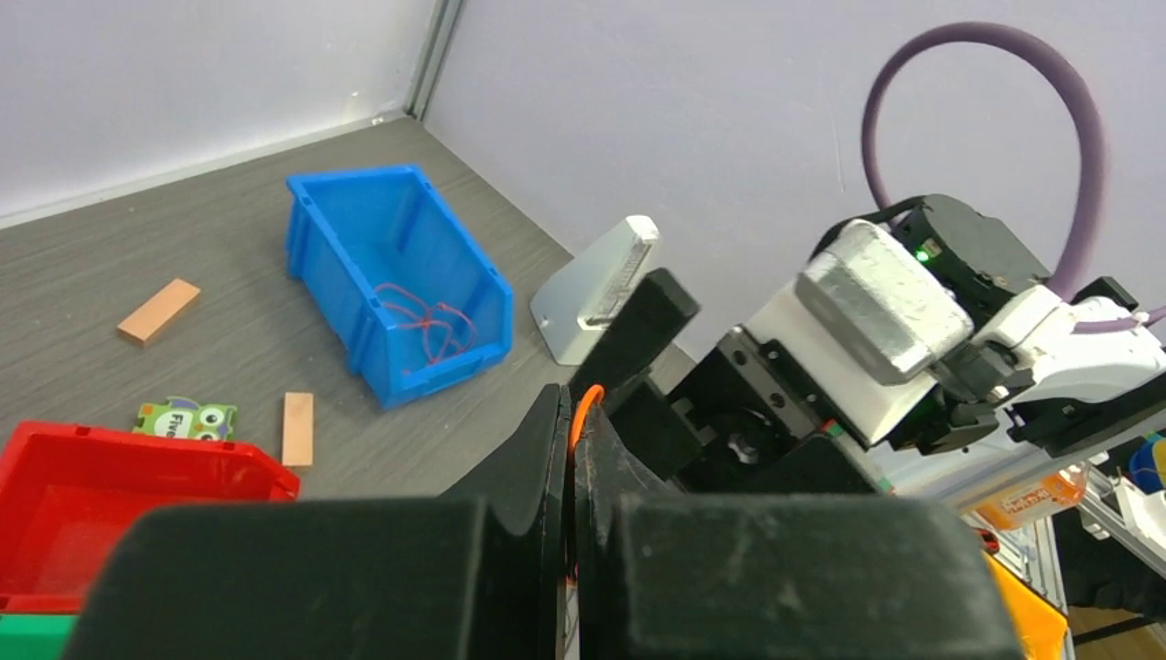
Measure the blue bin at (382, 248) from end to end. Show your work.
Real size ≈ 25.4 cm
Endpoints: (333, 174), (462, 380)
Size in the image = √((462 − 333)² + (380 − 174)²) = 243 px
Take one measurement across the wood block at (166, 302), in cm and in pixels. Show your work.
Real size ≈ 7.3 cm
Endpoints: (129, 338), (187, 283)
Size in the image = √((187 − 129)² + (338 − 283)²) = 80 px
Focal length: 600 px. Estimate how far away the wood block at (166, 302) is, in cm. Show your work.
Depth = focal length × real size / size in the image = 600 × 7.3 / 80 = 54.8 cm
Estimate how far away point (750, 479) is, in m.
0.235
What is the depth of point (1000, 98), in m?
0.627
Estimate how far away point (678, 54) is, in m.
0.759
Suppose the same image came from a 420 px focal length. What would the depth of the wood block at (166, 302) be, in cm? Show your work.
Depth = focal length × real size / size in the image = 420 × 7.3 / 80 = 38.3 cm
